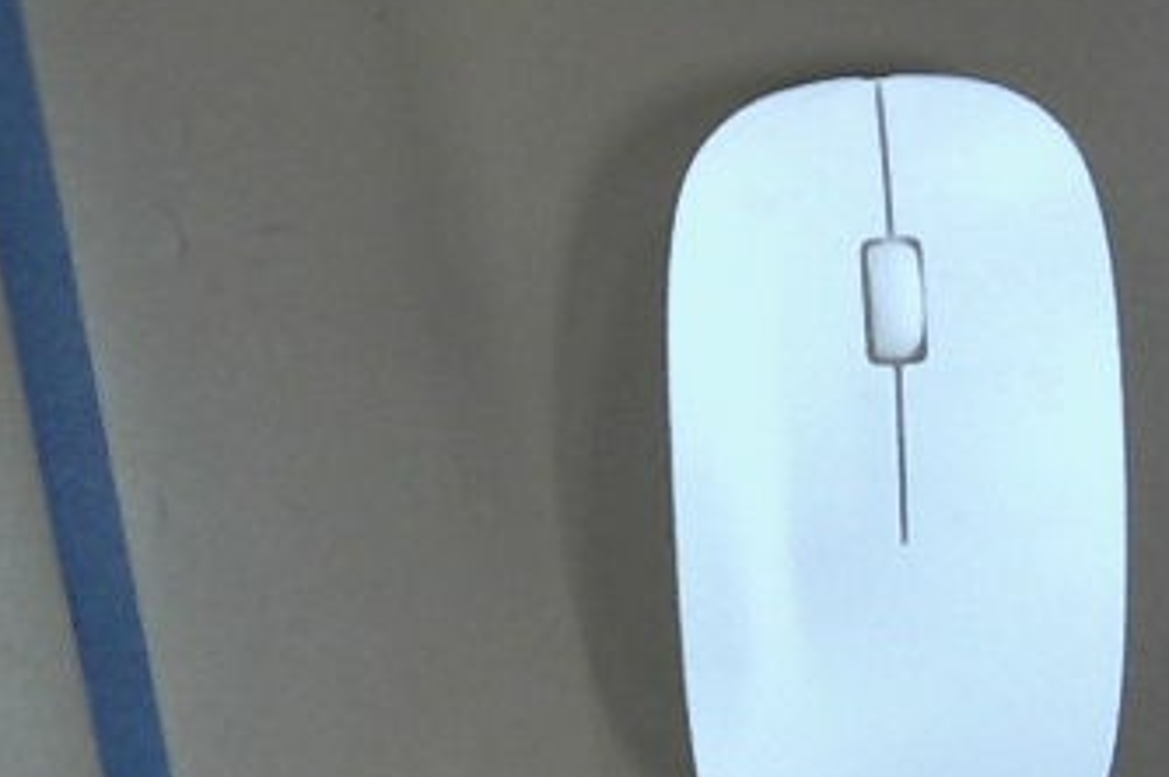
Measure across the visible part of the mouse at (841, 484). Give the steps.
Actual size ≈ 5.7 cm
Edge pixels: (674, 491), (1125, 473)
Size in pixels = √((1125 - 674)² + (491 - 473)²) = 451 px
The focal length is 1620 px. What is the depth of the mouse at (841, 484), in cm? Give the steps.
Depth = focal length × actual size / size in pixels = 1620 × 5.7 / 451 = 20.5 cm
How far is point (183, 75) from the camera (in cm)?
21.4
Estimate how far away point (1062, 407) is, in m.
0.202
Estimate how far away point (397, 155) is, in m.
0.217
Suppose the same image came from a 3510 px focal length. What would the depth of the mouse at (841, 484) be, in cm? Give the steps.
Depth = focal length × actual size / size in pixels = 3510 × 5.7 / 451 = 44.4 cm
